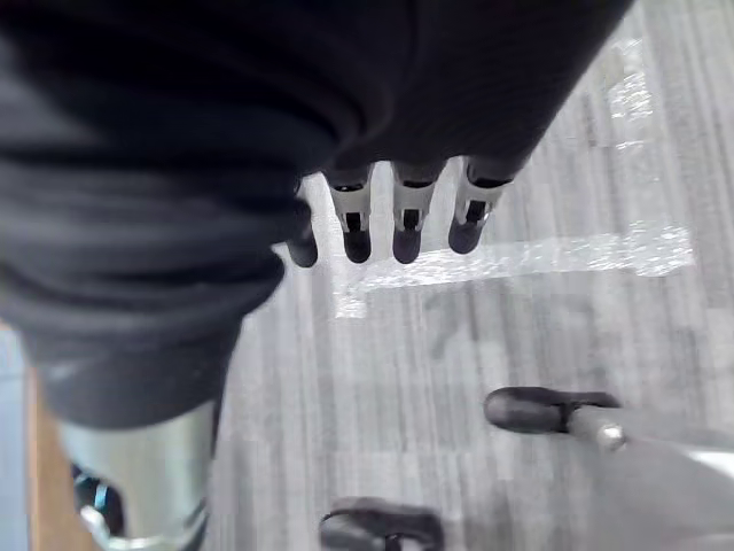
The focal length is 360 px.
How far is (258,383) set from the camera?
0.648m

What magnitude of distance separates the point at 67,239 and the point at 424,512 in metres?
0.644

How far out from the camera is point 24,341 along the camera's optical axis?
0.198ft

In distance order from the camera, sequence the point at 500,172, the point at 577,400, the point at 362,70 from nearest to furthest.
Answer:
the point at 362,70 < the point at 500,172 < the point at 577,400

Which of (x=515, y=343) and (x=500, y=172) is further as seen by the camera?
(x=515, y=343)

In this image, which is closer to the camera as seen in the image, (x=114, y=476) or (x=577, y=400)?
(x=114, y=476)

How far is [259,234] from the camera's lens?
0.211ft

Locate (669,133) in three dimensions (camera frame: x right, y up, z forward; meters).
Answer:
(0.466, 0.230, 0.524)

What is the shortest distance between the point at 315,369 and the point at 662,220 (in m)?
0.564

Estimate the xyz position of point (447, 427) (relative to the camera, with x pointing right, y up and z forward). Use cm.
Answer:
(15.4, -21.0, 56.4)

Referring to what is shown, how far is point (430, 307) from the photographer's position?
0.578 meters

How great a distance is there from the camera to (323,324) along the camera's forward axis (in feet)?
2.038

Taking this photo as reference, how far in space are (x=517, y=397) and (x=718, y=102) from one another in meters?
0.514

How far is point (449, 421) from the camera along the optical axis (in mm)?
564

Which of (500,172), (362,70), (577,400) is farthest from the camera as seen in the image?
(577,400)

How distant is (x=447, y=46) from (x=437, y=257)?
0.533 m

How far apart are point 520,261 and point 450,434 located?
287 millimetres

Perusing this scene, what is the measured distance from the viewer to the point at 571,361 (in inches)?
20.88

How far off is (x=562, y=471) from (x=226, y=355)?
1.996ft

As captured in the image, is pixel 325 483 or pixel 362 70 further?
pixel 325 483

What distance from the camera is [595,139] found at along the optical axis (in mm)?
543

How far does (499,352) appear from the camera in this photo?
55.2 centimetres

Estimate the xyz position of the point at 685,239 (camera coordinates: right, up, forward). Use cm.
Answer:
(47.4, 7.4, 50.9)
